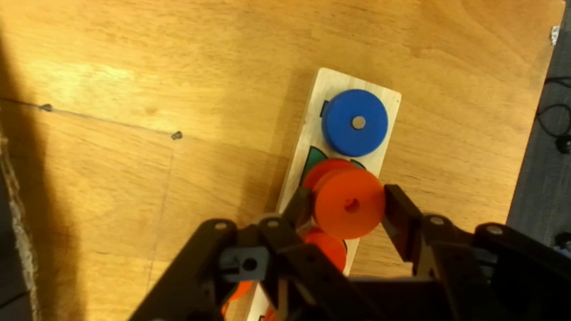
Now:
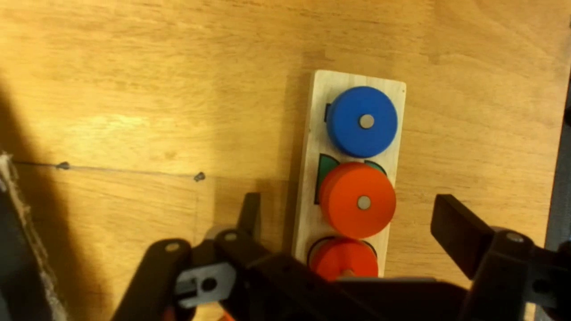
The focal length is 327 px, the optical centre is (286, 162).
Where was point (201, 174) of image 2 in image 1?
[179, 133]
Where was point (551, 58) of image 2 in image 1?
[527, 66]
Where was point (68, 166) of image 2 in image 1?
[51, 109]
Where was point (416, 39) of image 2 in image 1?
[401, 31]
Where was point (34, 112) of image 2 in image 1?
[23, 52]
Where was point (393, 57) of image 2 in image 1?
[377, 45]
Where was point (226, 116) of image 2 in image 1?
[209, 80]
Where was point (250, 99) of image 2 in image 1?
[235, 67]
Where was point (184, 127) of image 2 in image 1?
[167, 85]
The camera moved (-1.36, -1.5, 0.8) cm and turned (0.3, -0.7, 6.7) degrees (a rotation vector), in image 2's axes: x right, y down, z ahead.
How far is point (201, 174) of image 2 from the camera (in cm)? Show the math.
Same point in image 1: (179, 133)
Lens distortion: small
With the camera's turn undone = (179, 133) rotated by (-0.3, 0.7, -6.7) degrees = (181, 147)
Parallax in y = 147 - 174 = -27 px
Pixels from centre = 147 - 162 = -15 px
Depth = (focal length × move down - pixels from centre × move ahead) / parallax = (327 × (-1.5) - (-15) × 0.8) / (-27) = (-490.5 - (-12)) / (-27) = -478.5 / (-27) = 17.7 cm
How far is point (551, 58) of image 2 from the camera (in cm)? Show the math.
Same point in image 1: (527, 66)
Lens distortion: small
With the camera's turn undone = (527, 66) rotated by (-0.3, 0.7, -6.7) degrees = (520, 39)
Parallax in x = 520 - 551 = -31 px
Pixels from centre = 520 - 286 = 234 px
Depth = (focal length × move right - pixels from centre × move ahead) / parallax = (327 × (-1.36) - 234 × 0.8) / (-31) = (-444.72 - 187.2) / (-31) = -631.92 / (-31) = 20.4 cm
